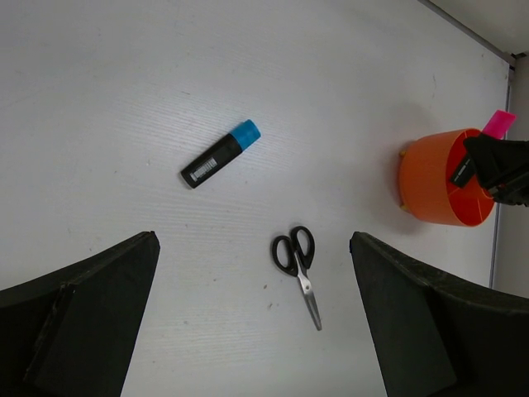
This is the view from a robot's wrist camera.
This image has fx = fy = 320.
1. Left of the end effector or right of it, where's the orange tub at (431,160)?
right
2. Left of the end effector or right of it, where's the scissors?
right
3. Left of the end effector or right of it, where's the blue-capped black marker?
left
4. How far in front of the end effector tip, along its axis, is the blue-capped black marker (inches)?
8.2
